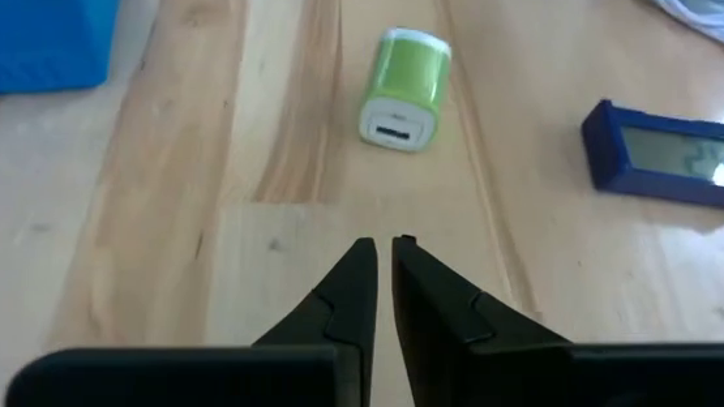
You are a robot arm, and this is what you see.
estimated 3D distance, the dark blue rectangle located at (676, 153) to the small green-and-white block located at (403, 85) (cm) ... 11
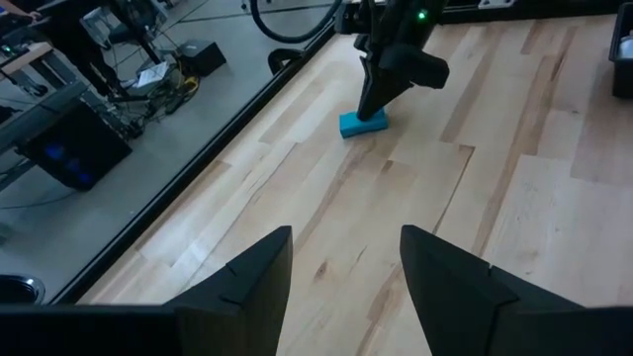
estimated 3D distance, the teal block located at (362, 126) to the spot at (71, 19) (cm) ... 333
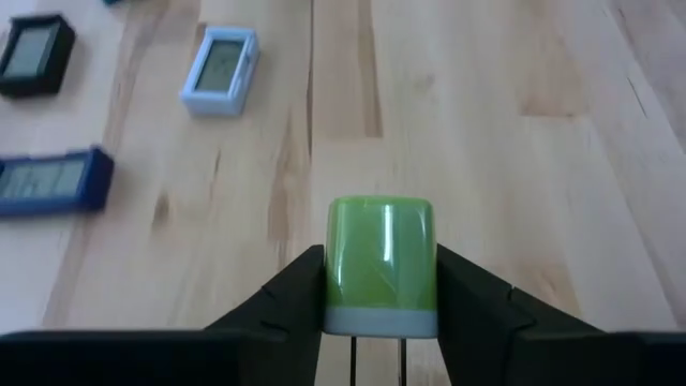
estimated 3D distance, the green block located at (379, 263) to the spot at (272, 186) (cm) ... 13
